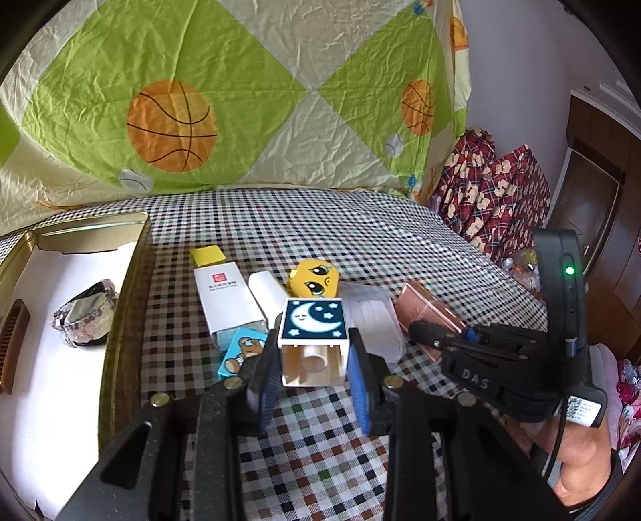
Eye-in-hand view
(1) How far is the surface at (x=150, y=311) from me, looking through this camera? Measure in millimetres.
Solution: That's 175 mm.
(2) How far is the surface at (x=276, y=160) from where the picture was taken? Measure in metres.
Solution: Roughly 0.413 m.
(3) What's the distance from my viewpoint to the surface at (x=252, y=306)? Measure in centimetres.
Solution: Looks like 17.4 cm.
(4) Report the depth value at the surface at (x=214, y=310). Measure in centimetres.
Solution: Approximately 16.3 cm.
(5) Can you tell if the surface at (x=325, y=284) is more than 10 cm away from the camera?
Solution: Yes.
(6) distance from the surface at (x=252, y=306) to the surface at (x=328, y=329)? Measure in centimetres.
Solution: Somewhere around 8.2 cm.
